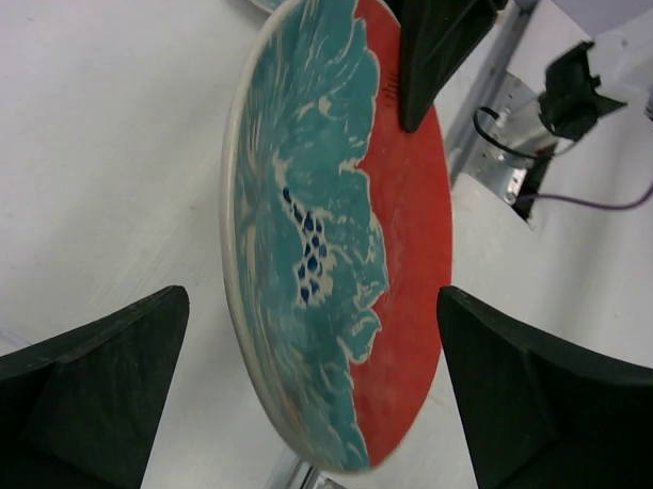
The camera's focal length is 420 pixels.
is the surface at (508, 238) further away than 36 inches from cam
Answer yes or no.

No.

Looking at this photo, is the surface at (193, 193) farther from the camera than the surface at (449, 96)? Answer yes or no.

No.

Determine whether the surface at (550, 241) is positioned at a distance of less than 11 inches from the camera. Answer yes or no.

No.

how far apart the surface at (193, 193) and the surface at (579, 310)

21.3 inches.

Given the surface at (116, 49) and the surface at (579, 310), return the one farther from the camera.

The surface at (579, 310).

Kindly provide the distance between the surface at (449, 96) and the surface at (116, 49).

16.5 inches.

